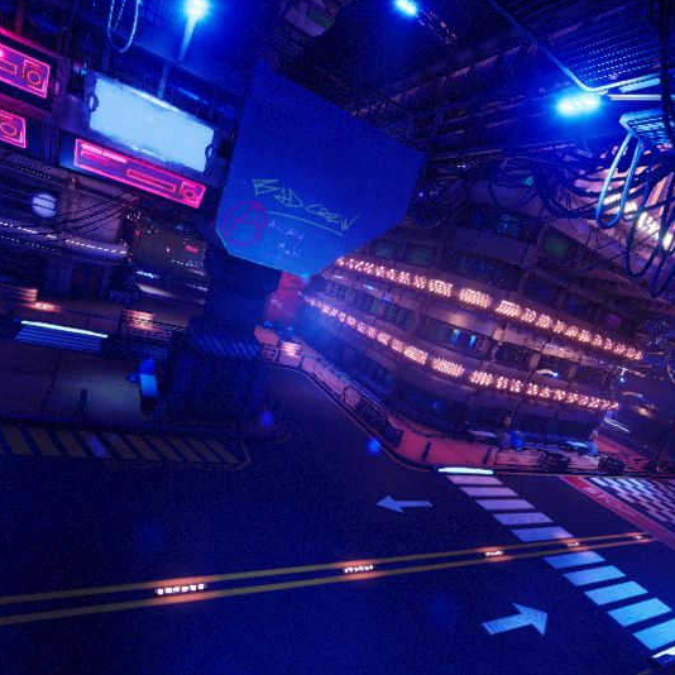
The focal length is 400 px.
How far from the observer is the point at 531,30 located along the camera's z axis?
658 cm

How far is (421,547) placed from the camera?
13.9 metres

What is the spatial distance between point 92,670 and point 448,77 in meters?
23.3

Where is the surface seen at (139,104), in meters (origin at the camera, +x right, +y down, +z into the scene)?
(-5.77, -6.77, 11.98)

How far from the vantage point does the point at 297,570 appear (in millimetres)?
11073

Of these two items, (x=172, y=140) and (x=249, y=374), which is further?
(x=249, y=374)

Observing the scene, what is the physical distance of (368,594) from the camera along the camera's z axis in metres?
11.0

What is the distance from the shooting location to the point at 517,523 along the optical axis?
1797cm

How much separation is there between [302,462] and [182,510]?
617 cm

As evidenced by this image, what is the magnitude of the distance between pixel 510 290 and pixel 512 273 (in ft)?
3.70

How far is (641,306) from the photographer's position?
97.2 feet

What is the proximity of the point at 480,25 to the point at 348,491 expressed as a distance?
19445 mm

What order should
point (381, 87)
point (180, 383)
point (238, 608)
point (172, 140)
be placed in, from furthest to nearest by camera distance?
point (381, 87)
point (180, 383)
point (172, 140)
point (238, 608)

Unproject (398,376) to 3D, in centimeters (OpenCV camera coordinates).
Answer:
(432, 276, 2847)

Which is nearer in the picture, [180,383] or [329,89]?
[180,383]

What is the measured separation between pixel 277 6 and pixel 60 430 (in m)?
26.8

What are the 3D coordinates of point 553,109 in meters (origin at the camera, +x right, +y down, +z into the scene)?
(7.78, -8.22, 14.95)

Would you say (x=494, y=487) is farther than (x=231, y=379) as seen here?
Yes

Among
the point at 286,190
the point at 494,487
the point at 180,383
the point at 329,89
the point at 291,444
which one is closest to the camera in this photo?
the point at 286,190

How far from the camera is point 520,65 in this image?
50.6 feet

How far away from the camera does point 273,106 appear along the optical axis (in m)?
13.8

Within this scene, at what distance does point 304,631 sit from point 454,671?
3.78 meters

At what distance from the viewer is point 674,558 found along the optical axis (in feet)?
64.5
